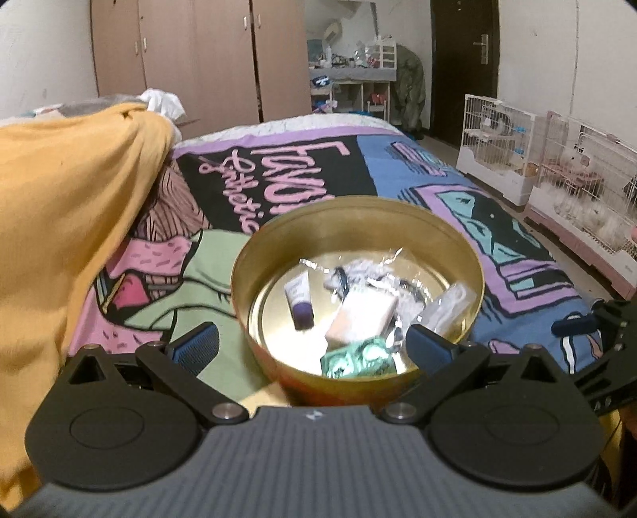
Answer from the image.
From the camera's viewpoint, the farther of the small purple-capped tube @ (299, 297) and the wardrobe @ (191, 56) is the wardrobe.
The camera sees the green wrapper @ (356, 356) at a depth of 27.1cm.
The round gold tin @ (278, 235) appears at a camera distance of 38.5cm.
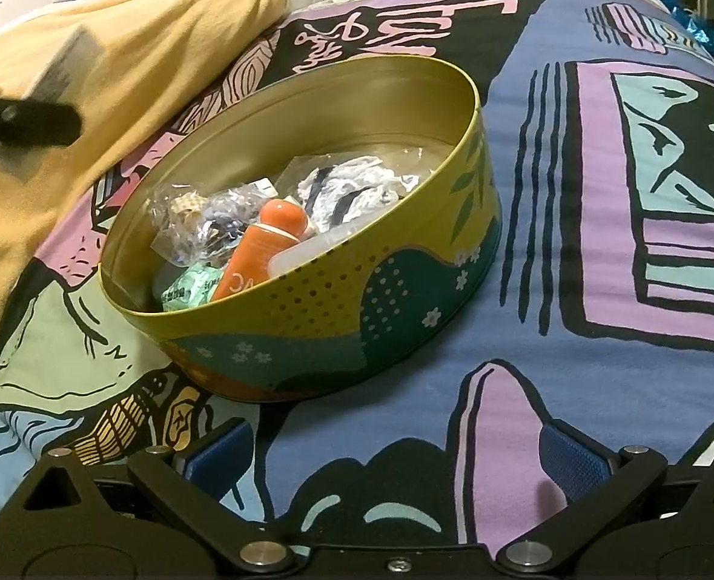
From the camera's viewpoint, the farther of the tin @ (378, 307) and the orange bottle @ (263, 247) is the orange bottle.
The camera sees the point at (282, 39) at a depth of 76.4cm.
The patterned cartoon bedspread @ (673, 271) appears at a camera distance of 20.5cm.
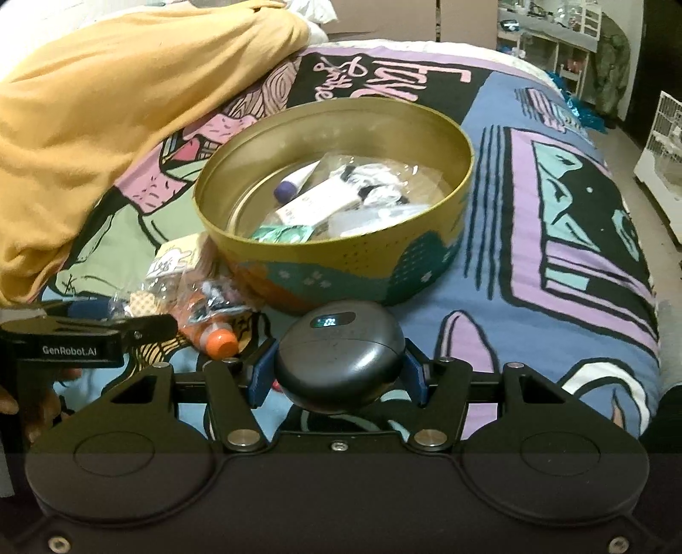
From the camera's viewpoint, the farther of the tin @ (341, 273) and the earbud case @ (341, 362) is the tin.
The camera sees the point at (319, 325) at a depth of 12.6cm.
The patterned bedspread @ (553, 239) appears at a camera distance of 27.9cm.
